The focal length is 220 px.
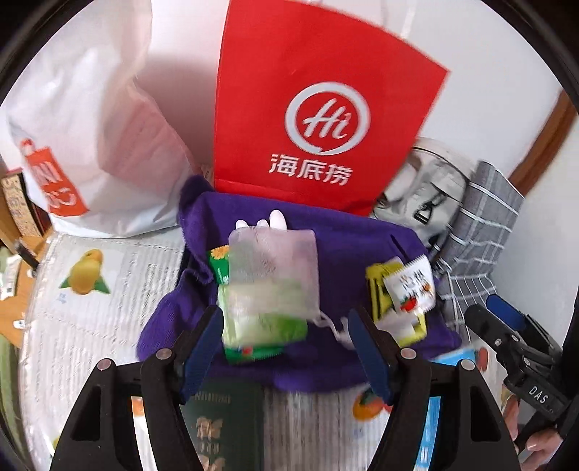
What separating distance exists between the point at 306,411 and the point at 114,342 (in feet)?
0.71

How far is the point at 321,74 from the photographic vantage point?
15.1cm

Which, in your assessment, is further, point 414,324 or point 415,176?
point 415,176

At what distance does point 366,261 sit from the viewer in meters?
0.30

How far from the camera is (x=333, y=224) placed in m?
0.30

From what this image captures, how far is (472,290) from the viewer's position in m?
0.33

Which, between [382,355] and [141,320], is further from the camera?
[141,320]

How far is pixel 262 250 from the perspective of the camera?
0.734 ft

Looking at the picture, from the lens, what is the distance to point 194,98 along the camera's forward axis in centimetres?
24.5

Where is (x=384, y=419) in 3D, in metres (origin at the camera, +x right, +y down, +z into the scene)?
(0.115, 0.198, 0.188)

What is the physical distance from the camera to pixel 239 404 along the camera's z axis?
0.424 ft

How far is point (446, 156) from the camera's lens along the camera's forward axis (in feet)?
0.76

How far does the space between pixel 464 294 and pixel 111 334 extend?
21.08 inches

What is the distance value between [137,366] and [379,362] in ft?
0.32

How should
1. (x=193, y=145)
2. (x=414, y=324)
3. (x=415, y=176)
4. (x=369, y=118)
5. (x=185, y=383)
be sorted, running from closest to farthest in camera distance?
(x=185, y=383), (x=369, y=118), (x=414, y=324), (x=415, y=176), (x=193, y=145)

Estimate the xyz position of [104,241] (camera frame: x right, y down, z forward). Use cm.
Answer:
(-24.0, -1.3, 22.1)

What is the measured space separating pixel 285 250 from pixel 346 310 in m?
0.11

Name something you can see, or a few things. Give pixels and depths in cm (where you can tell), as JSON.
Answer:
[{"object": "fruit-print table cover", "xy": [101, 290], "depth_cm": 19.2}, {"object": "yellow pouch", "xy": [394, 319], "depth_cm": 20.0}, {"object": "dark green booklet", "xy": [224, 428], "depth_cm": 11.6}, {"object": "white plastic bag", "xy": [83, 127]}, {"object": "white sachet", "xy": [409, 286], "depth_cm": 22.5}, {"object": "grey checked cushion", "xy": [481, 225]}]
